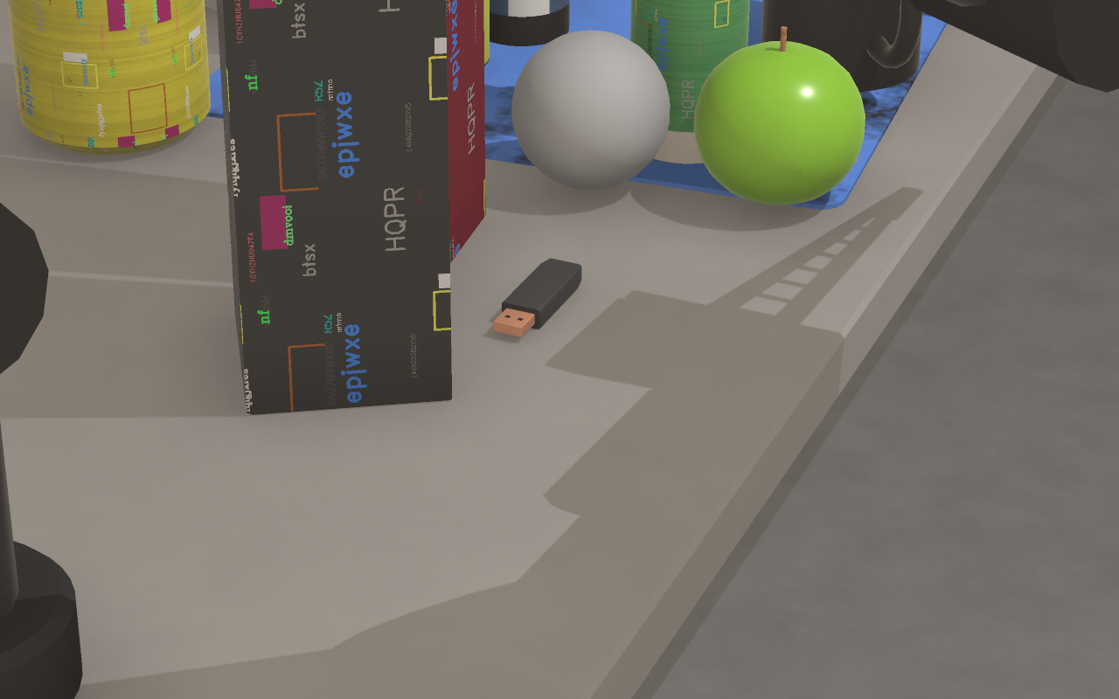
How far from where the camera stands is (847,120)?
111.5 centimetres

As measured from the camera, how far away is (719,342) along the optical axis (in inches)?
41.21

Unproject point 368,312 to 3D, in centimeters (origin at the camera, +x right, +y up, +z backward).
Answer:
(-6.9, 1.3, -98.3)

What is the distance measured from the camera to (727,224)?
1135 mm

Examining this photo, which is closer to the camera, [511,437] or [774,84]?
[511,437]

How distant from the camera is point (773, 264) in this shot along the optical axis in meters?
1.103

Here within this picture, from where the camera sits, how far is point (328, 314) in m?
0.980

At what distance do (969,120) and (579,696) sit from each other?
1.539 ft

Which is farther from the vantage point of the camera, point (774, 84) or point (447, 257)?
point (774, 84)

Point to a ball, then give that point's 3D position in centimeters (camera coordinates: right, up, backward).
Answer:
(590, 109), at (1.3, 9.8, -111.5)

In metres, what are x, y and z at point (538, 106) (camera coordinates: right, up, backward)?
(-0.008, 0.100, -1.123)

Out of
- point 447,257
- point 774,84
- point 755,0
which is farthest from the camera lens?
point 755,0

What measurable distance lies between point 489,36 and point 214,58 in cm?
13.0

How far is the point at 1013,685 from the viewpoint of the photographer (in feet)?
6.881

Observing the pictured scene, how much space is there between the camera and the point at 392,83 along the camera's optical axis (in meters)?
0.941

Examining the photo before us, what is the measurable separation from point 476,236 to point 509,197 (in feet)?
0.126

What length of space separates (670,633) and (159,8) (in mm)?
397

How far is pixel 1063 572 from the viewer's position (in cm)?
223.3
